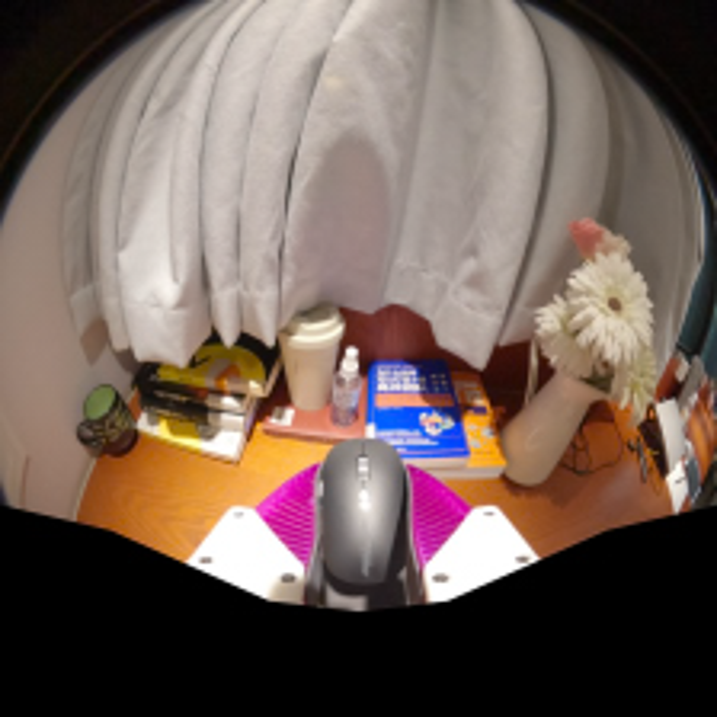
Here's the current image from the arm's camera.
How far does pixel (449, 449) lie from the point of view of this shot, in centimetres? 36.3 cm.
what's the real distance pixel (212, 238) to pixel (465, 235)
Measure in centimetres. 27.3 cm.
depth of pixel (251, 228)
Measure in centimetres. 22.4 cm.
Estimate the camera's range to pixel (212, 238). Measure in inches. 8.5 in.
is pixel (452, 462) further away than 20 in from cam No.
